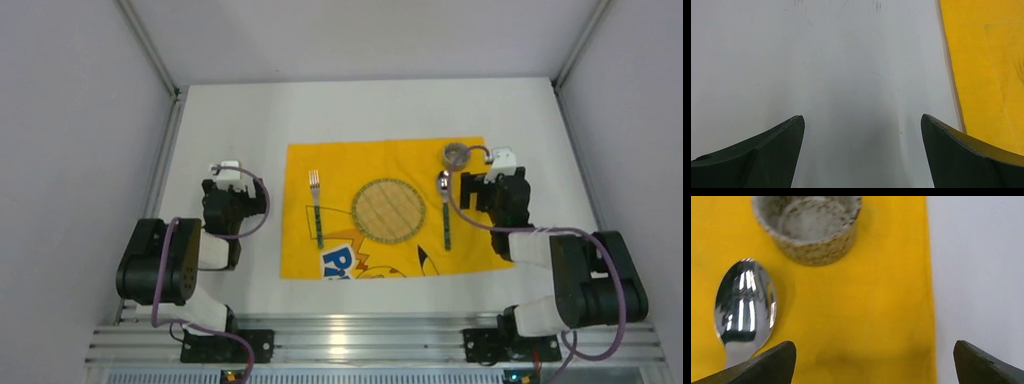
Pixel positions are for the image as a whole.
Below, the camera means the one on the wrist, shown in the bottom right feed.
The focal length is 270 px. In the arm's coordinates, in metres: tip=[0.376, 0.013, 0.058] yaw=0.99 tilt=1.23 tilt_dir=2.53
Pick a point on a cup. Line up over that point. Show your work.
Cup: at (807, 209)
Going straight down, the gripper lands at: (871, 361)
Offset right in the image ≈ -0.052 m
Offset up in the image ≈ 0.118 m
Image right, in the arm's axes = (cos(yaw), sin(yaw)) = (cos(0.99), sin(0.99)) = (0.549, 0.836)
Image up, in the arm's axes = (-sin(yaw), cos(yaw)) = (-0.836, 0.549)
Move = offset right × image right + offset up × image up = -0.052 × (0.549, 0.836) + 0.118 × (-0.836, 0.549) = (-0.127, 0.021) m
Goal = tip + move = (0.376, 0.013) + (-0.127, 0.021) = (0.249, 0.034) m
Length of the move = √((-0.127)² + 0.021²) = 0.129 m
Lined up to begin with (within 0.02 m)? 0.129 ≥ 0.02, so no
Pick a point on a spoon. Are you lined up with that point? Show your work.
Spoon: at (745, 308)
Going straight down, the gripper lands at: (871, 361)
Offset right in the image ≈ -0.082 m
Offset up in the image ≈ 0.029 m
Image right, in the arm's axes = (cos(yaw), sin(yaw)) = (cos(0.99), sin(0.99)) = (0.549, 0.836)
Image up, in the arm's axes = (-sin(yaw), cos(yaw)) = (-0.836, 0.549)
Move = offset right × image right + offset up × image up = -0.082 × (0.549, 0.836) + 0.029 × (-0.836, 0.549) = (-0.069, -0.053) m
Goal = tip + move = (0.376, 0.013) + (-0.069, -0.053) = (0.307, -0.040) m
Length of the move = √((-0.069)² + (-0.053)²) = 0.087 m
Lined up (within 0.02 m)? 0.087 ≥ 0.02, so no
